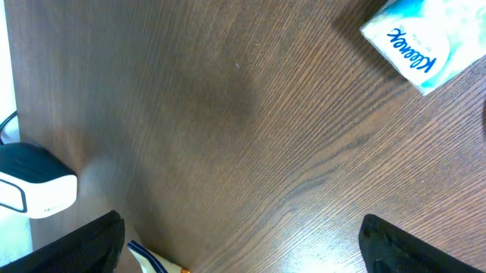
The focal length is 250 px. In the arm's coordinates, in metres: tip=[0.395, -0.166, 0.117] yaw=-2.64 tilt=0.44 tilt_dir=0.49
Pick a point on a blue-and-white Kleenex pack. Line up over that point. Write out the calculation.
Blue-and-white Kleenex pack: pixel (426, 33)
Going straight down, the gripper lands at: (307, 122)
Error right in the image: about 0.058 m
Error up in the image: about 0.067 m
Image right, in the arm's axes = (cos(yaw), sin(yaw)) = (cos(-2.64), sin(-2.64)) = (-0.877, -0.481)
Image up, in the arm's axes = (-sin(yaw), cos(yaw)) = (0.481, -0.877)
Move = error right * image right + error up * image up = 0.058 * (-0.877, -0.481) + 0.067 * (0.481, -0.877) = (-0.019, -0.087) m
Target = tip + move = (0.395, -0.166) + (-0.019, -0.087) = (0.376, -0.253) m
Length of the move = sqrt((-0.019)^2 + (-0.087)^2) = 0.089 m
Lined up already (within 0.02 m)? 0.089 >= 0.02, so no
